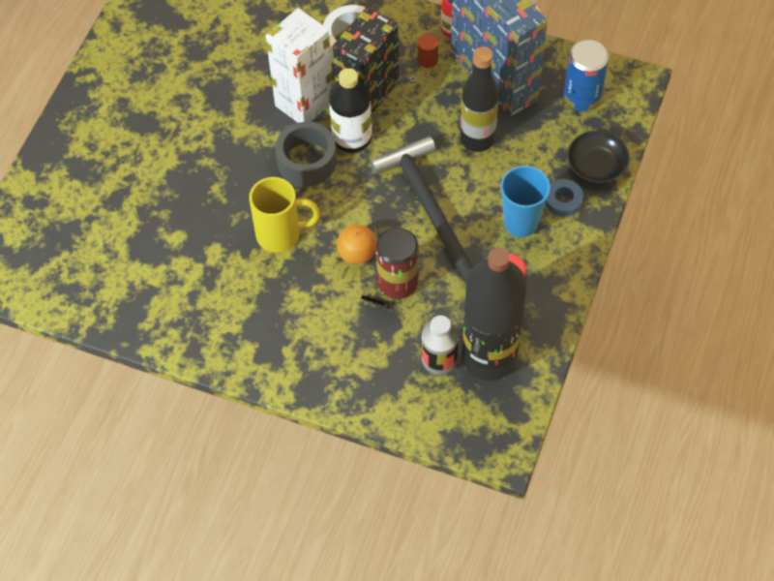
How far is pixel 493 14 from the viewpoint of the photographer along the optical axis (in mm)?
2477

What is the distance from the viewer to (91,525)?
3194 mm

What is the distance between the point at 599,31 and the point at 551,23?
4.72 inches

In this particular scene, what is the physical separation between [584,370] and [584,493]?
0.946 ft

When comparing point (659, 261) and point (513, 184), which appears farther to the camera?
point (659, 261)

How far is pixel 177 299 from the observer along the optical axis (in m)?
2.476

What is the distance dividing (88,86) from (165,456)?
3.026ft

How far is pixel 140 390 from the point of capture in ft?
10.970

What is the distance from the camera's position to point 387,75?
103.04 inches

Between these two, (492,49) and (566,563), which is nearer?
(492,49)

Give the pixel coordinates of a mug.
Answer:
(283, 224)

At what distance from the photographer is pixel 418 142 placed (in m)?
2.587

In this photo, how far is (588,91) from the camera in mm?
2590

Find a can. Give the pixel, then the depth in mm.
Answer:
(397,262), 2365 mm

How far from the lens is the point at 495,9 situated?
8.119ft

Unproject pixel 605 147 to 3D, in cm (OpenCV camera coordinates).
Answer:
(37.3, -24.4, 260.0)

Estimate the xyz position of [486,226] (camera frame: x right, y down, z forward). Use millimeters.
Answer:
(165, -107, 2534)

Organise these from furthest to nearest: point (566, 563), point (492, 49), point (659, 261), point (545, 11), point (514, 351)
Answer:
point (545, 11) → point (659, 261) → point (566, 563) → point (492, 49) → point (514, 351)

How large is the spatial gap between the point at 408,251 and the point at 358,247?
116 millimetres
